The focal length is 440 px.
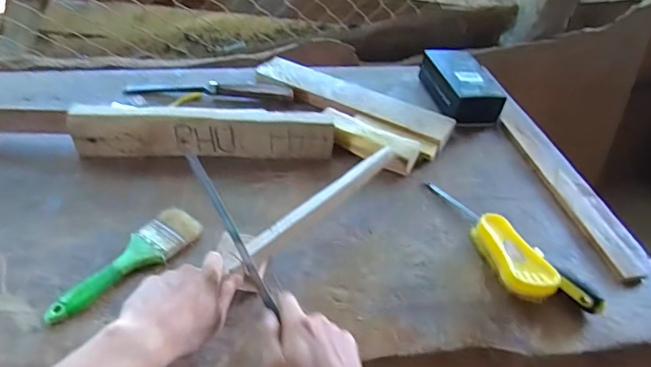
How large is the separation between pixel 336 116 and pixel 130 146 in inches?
12.91

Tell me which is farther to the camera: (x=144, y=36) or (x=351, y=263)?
(x=144, y=36)

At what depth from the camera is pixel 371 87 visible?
0.915 metres

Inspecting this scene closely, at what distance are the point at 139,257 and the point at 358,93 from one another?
1.601ft

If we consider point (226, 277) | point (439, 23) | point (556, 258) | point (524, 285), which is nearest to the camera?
point (226, 277)

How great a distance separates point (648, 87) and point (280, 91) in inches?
66.33

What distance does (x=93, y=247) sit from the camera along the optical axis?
0.564 meters

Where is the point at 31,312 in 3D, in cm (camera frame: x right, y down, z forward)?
(-32.7, 14.3, 49.4)

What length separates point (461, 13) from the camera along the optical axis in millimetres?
1258

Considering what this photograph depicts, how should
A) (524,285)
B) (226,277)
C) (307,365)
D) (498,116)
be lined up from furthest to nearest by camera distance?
1. (498,116)
2. (524,285)
3. (226,277)
4. (307,365)

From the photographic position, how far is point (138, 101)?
0.816 m

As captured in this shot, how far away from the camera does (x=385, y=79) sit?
941 mm

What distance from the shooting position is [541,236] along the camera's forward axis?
25.46 inches

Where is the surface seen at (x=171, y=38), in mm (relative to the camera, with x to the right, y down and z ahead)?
(-737, -692, 2133)

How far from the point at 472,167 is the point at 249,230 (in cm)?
39.0

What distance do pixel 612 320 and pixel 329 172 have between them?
426mm

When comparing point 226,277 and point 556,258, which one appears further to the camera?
point 556,258

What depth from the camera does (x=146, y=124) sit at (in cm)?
66.9

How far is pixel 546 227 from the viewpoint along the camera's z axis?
25.83 inches

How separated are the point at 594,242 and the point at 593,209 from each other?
77 mm

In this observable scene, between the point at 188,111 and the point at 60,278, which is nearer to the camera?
the point at 60,278

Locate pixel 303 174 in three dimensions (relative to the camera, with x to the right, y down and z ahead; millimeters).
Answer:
(-36, -14, 705)

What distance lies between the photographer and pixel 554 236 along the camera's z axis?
2.117 feet
